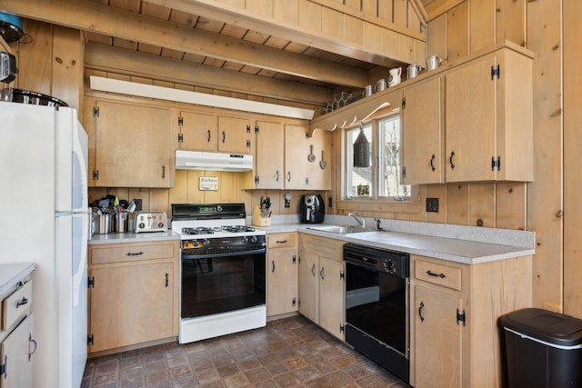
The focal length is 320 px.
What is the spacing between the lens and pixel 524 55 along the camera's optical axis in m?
2.00

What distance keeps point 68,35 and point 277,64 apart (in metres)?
1.71

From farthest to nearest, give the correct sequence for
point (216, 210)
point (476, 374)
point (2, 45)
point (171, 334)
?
point (216, 210) → point (171, 334) → point (2, 45) → point (476, 374)

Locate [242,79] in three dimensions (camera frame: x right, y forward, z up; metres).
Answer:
(-0.55, 3.57, 1.28)

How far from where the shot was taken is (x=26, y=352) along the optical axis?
1523mm

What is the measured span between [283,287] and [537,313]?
2070mm

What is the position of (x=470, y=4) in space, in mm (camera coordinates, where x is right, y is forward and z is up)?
(1358, 2408, 1430)

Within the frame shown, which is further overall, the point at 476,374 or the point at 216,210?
the point at 216,210

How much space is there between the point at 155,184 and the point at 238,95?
1.41 m

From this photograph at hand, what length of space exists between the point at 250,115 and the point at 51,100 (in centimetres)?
188

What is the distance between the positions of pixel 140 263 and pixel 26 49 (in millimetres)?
1809

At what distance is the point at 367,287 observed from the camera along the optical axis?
2.39 m

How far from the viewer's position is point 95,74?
2977 mm

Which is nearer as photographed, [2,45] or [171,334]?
[2,45]

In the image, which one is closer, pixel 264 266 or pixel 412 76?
pixel 412 76

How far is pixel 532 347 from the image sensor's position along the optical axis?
1645 mm

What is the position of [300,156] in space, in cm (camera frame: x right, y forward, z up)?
(11, 376, 44)

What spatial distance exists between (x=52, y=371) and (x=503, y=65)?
3085 millimetres

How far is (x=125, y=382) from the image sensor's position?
2197 millimetres

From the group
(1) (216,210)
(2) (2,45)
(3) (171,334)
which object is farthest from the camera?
(1) (216,210)

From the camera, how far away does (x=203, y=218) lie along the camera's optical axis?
3.33 m

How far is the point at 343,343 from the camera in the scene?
2.74 m

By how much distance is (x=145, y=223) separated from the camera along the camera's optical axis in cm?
293
